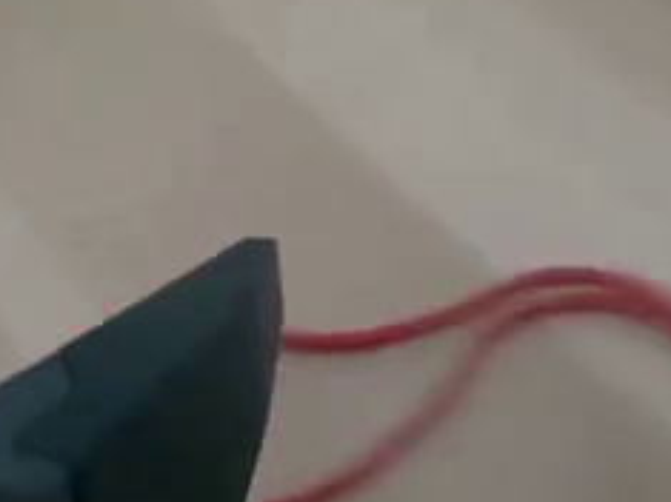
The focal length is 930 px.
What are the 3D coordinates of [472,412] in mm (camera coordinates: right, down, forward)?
(20, 22, 133)

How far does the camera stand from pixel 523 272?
0.145 meters

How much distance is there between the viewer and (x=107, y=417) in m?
0.069

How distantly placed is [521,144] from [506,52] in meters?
0.022

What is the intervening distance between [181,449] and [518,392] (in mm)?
68

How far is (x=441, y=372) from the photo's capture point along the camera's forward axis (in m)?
0.136

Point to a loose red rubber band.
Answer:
[495, 343]

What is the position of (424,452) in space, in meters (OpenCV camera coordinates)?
(0.012, 0.027, 0.130)

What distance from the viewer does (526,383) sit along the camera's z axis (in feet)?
0.443

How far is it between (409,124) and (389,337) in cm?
4.1

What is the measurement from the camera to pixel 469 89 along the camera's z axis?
0.164 metres

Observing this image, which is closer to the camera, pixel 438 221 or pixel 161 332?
pixel 161 332

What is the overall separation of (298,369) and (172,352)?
58mm

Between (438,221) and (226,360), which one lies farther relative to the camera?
(438,221)

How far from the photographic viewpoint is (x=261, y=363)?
10.1 centimetres

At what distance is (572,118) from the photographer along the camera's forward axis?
16.0 cm

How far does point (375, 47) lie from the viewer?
170mm

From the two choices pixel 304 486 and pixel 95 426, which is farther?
pixel 304 486
